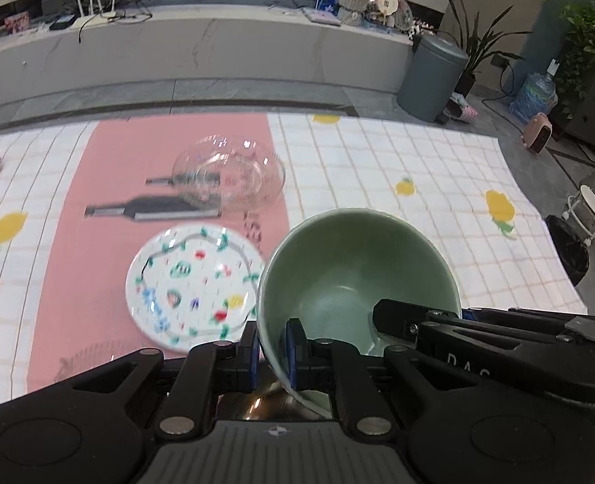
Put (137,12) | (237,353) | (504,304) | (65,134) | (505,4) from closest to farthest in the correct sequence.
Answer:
(237,353), (504,304), (65,134), (137,12), (505,4)

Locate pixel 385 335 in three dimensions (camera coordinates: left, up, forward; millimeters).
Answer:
(-48, -50, 173)

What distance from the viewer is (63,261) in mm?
322

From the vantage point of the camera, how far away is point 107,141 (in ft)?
1.481

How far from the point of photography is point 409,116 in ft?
5.009

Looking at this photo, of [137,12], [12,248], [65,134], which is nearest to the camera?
[12,248]

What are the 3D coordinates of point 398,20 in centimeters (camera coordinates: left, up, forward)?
(-55.3, 116.2, 143.3)

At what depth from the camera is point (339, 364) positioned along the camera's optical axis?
9.1 cm

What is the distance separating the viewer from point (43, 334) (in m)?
0.268

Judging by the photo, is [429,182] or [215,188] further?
[429,182]

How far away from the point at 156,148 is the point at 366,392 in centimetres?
48.3

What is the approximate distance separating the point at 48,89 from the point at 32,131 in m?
1.118

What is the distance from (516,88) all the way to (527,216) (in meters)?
2.161

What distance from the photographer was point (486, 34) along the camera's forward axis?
139.4 centimetres

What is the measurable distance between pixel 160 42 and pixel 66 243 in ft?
4.077

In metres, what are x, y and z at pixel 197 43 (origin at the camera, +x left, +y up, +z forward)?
(0.421, 0.869, 1.230)

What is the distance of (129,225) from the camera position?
14.58 inches

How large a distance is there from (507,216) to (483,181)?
8.8 cm

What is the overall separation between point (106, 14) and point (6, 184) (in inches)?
48.97

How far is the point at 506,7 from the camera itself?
1.396m

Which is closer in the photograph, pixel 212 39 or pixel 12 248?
pixel 12 248

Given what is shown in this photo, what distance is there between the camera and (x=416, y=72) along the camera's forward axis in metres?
1.401
